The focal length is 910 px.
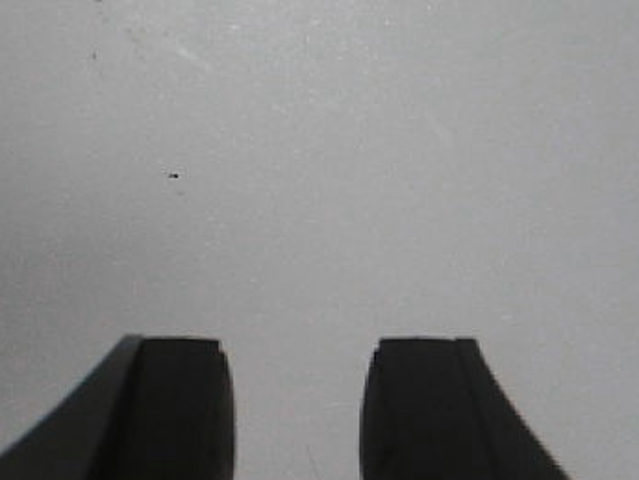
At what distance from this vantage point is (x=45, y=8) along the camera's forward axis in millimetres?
320

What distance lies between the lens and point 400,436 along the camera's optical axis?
0.09 m

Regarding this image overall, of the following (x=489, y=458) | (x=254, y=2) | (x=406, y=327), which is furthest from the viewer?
(x=254, y=2)

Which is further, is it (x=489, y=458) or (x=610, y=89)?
(x=610, y=89)

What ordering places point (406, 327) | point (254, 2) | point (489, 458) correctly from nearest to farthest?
1. point (489, 458)
2. point (406, 327)
3. point (254, 2)

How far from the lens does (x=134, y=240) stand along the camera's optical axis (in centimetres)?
30.4

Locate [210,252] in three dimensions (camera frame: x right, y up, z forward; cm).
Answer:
(-3.6, -0.4, 30.2)

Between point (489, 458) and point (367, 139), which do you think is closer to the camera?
point (489, 458)

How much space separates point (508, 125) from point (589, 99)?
0.092 feet

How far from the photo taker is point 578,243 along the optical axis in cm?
29.5

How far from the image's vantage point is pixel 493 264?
0.29m

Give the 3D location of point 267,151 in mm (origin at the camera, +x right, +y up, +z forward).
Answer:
(-18, 30, 306)

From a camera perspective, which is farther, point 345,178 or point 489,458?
point 345,178

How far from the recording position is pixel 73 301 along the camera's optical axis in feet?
0.99

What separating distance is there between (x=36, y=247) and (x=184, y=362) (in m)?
0.21

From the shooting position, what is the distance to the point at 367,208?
0.987 feet

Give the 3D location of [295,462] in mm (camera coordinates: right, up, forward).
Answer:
(-8, -70, 289)

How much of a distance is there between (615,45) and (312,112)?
0.10 metres

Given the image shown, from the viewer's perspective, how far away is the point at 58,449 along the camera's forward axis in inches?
3.46

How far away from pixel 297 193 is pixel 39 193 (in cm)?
8.9

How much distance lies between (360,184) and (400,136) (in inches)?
0.84

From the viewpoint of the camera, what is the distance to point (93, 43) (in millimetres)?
317

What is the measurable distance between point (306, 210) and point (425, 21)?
3.05 inches
